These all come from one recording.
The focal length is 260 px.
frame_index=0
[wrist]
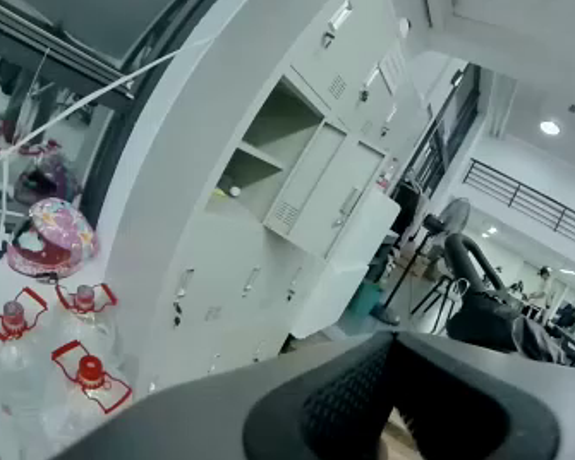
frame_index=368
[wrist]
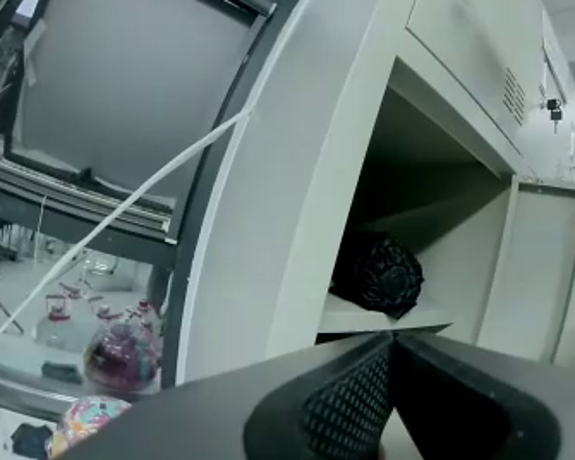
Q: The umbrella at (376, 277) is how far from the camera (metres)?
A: 0.2 meters.
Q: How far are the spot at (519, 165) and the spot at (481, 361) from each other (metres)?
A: 0.3 meters.
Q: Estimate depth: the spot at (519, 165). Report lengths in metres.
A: 0.2 meters.
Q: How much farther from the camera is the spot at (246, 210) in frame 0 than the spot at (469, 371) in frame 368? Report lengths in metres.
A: 0.9 meters.
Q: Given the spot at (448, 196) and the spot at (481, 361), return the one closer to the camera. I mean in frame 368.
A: The spot at (481, 361).
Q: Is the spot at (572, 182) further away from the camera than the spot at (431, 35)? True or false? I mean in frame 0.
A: True.
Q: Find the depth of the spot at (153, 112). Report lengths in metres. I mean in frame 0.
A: 0.9 meters.
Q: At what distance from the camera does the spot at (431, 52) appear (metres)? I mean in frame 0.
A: 1.6 meters.
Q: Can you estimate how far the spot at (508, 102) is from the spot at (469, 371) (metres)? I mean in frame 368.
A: 0.3 meters.
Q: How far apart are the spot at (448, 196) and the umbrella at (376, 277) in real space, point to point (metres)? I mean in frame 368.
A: 0.2 meters.
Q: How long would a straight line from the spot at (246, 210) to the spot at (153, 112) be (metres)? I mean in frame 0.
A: 0.5 meters.
